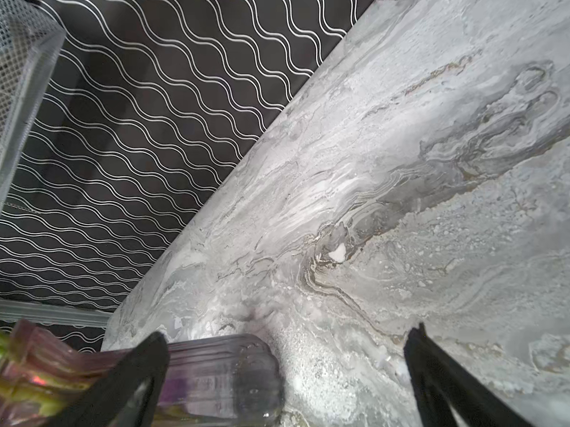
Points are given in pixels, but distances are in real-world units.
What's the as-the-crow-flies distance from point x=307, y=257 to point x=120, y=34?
Roughly 428 mm
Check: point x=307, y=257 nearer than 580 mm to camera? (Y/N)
Y
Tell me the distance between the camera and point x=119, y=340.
Roughly 649 mm
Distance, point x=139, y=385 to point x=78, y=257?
Roughly 770 mm
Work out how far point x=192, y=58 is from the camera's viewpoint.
Roughly 411 mm
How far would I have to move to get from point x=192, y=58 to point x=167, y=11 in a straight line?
Roughly 66 mm
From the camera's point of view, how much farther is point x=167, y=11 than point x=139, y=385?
Roughly 285 mm
